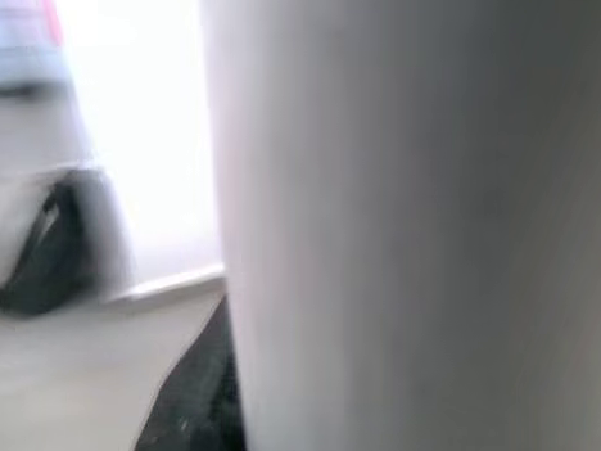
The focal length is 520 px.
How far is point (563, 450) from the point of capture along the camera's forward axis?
55 mm

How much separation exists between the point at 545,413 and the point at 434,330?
1.7 cm

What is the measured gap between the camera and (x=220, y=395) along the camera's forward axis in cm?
7.0

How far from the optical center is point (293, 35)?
0.140 ft

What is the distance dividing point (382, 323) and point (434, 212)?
1.2 cm

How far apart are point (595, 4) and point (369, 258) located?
0.025m

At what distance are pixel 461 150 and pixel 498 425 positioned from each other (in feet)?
0.103

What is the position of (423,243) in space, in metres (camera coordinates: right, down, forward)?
(0.010, 0.001, 0.040)

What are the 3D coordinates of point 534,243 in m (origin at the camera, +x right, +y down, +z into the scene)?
(0.018, 0.001, 0.038)

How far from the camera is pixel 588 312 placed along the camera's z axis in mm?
42

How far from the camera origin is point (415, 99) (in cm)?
3.5

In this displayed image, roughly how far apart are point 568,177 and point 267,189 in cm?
2.4

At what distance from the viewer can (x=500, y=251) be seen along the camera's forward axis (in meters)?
0.039

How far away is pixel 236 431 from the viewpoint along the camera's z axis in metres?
0.067

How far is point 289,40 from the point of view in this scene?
0.142ft

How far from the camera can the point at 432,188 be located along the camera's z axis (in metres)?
0.037

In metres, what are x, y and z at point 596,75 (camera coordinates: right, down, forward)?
(0.021, -0.011, 0.035)
